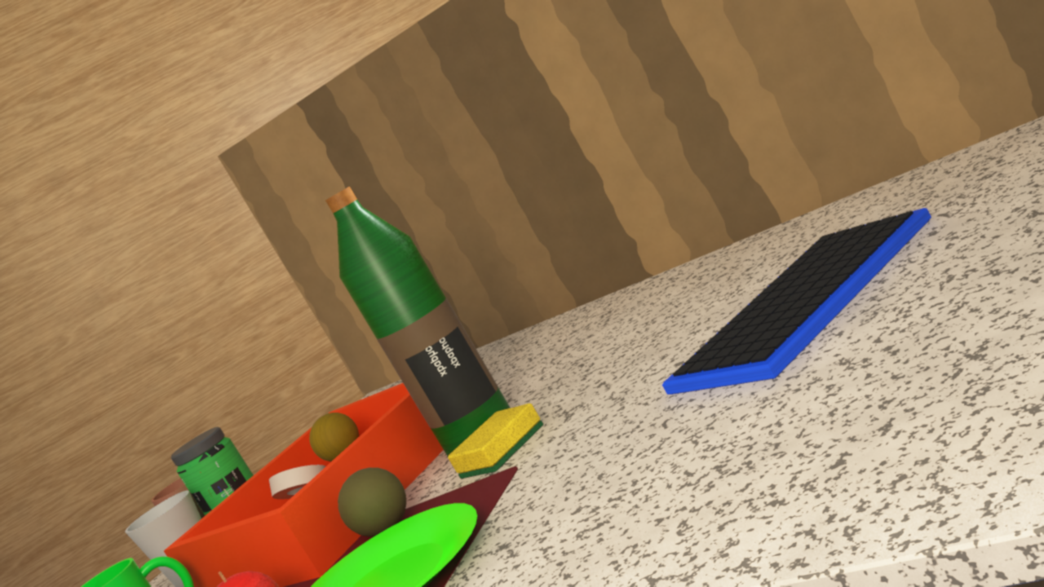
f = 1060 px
Which one is farther, camera-wise: the bottle @ (413, 324) or the keyboard @ (796, 306)? Answer: The bottle
Measure the keyboard @ (796, 306) to the sponge @ (495, 441), straight line. Answer: About 31.8 centimetres
Depth estimate for the sponge @ (495, 441), please. Answer: About 105.1 centimetres
Estimate how far from the lens the ball @ (332, 435) is. Answer: About 119.9 centimetres
